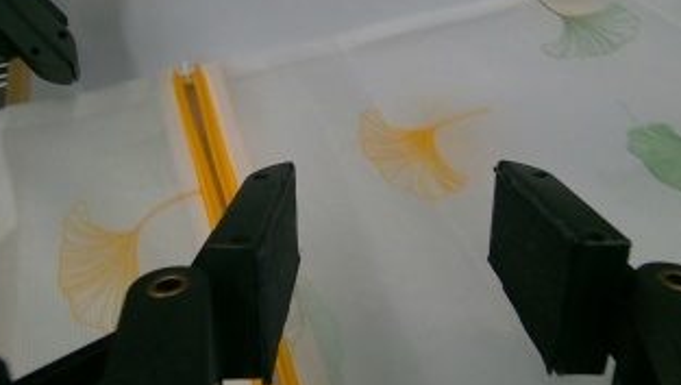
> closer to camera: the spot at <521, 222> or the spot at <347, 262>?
spot at <521, 222>
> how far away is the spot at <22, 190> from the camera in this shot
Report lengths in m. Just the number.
0.193
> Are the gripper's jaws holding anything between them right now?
No, nothing
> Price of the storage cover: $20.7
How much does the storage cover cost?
$20.7
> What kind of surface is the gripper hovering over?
It is over a pale, translucent-looking sheet decorated with leaf shapes.
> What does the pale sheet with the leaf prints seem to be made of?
Thin fabric or mesh-like plastic
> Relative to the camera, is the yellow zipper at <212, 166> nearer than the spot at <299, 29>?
Yes
